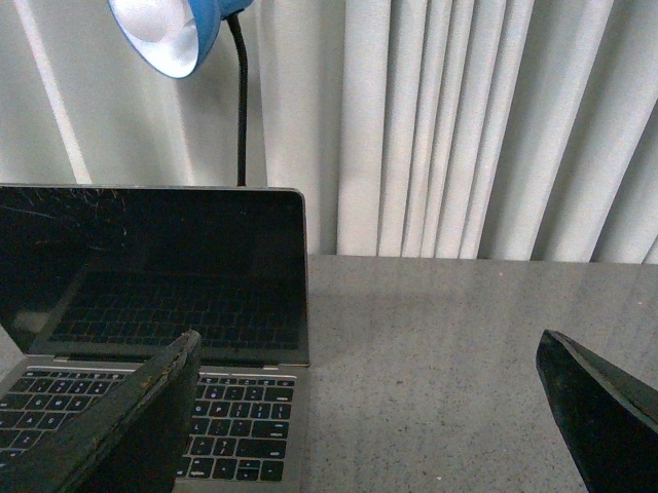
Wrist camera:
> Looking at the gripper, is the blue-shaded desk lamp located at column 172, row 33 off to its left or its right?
left
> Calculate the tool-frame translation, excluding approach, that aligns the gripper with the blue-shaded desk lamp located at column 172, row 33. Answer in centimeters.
left 15.0 centimetres and up 5.7 centimetres
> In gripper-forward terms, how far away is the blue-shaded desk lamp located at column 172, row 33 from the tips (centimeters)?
33.6 centimetres
